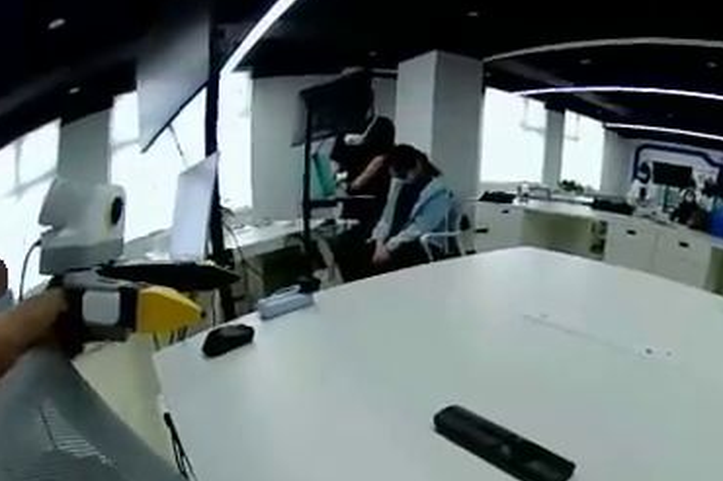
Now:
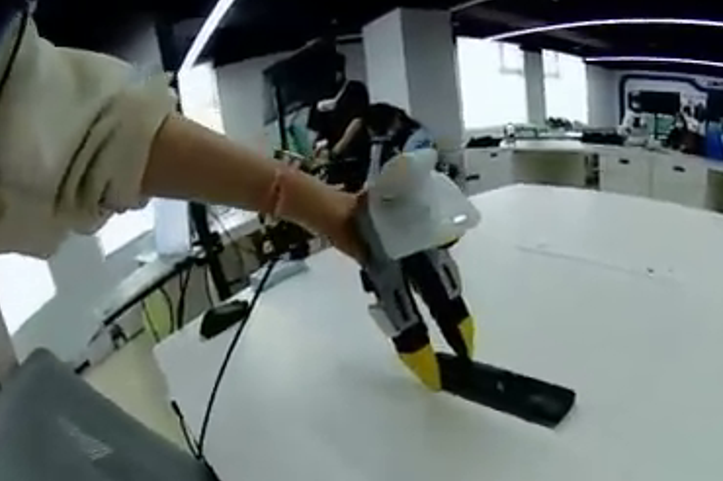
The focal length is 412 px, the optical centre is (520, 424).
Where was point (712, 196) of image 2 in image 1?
[713, 274]
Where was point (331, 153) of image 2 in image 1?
[349, 187]
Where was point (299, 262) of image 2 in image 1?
[308, 296]
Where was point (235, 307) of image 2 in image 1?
[240, 332]
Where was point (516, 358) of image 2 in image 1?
[513, 429]
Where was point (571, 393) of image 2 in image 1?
[571, 465]
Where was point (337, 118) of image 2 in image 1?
[361, 152]
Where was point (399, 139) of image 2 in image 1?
[418, 184]
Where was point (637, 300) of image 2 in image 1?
[634, 381]
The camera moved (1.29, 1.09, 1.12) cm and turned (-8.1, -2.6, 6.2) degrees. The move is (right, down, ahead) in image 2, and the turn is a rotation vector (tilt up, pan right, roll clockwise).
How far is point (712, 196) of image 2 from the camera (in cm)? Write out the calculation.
In image 1: (713, 274)
Lens distortion: too large to triangulate
Depth by eye ≈ 215.9 cm
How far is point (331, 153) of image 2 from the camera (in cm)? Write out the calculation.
In image 1: (349, 187)
Lens distortion: too large to triangulate
Depth by eye ≈ 180.0 cm
